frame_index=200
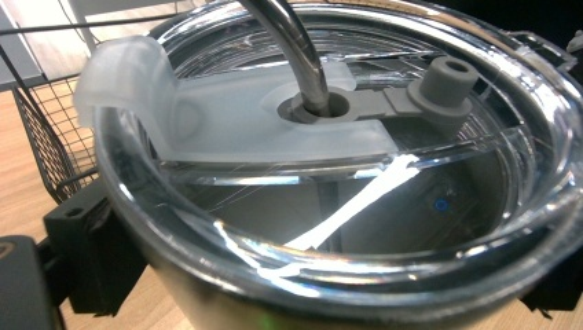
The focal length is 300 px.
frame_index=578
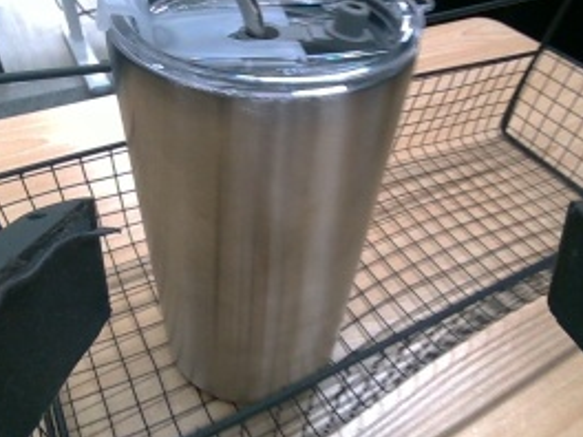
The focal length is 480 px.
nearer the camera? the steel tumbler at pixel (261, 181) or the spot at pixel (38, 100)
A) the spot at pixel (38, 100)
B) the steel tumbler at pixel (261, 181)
B) the steel tumbler at pixel (261, 181)
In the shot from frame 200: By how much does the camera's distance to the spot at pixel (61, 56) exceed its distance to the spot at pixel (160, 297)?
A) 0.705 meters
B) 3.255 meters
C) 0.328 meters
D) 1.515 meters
D) 1.515 meters
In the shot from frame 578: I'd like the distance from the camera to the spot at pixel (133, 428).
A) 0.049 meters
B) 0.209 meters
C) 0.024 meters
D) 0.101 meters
B) 0.209 meters
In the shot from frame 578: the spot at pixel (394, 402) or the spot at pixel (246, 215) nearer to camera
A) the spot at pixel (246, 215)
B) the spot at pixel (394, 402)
A) the spot at pixel (246, 215)
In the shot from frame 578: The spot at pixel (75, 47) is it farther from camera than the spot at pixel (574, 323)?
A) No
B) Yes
B) Yes
